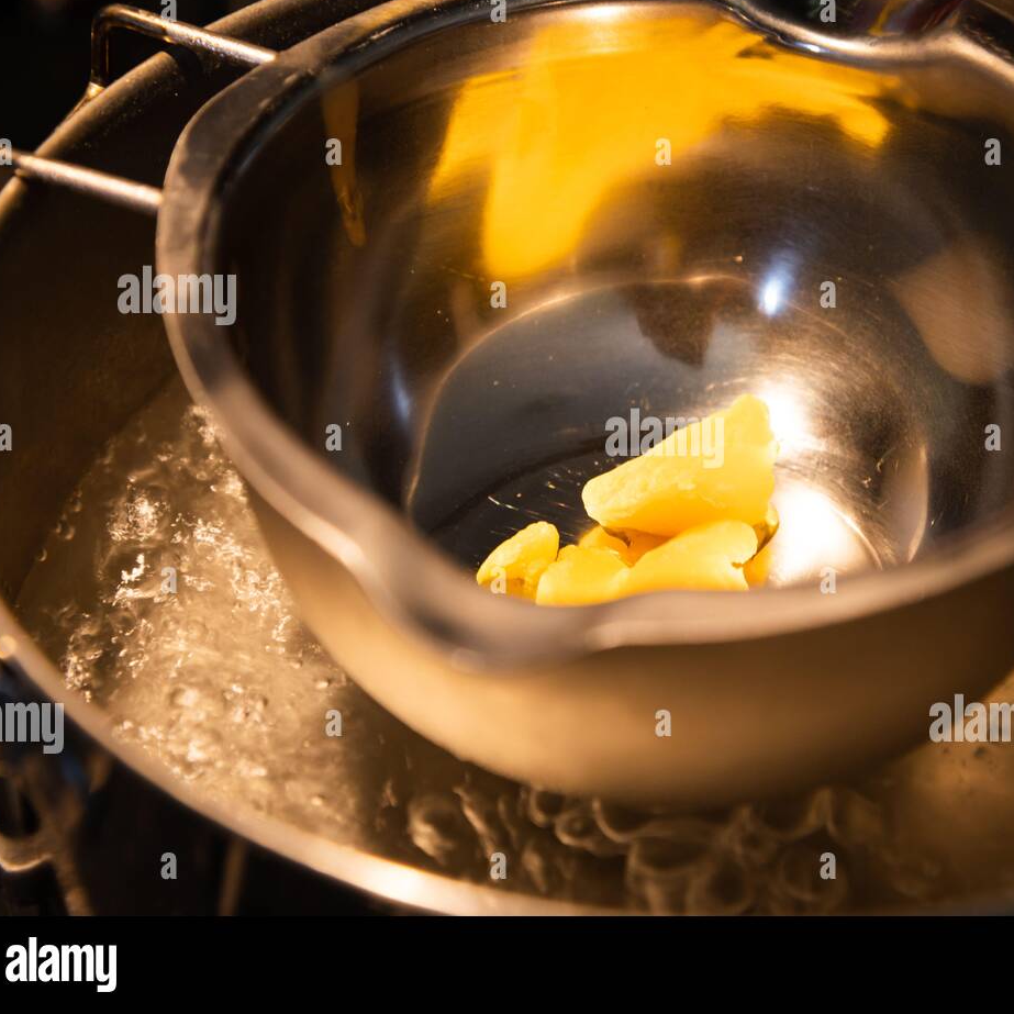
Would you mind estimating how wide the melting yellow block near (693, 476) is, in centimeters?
2.9 cm or so.
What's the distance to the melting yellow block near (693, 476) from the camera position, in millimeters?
Depth: 322 mm.
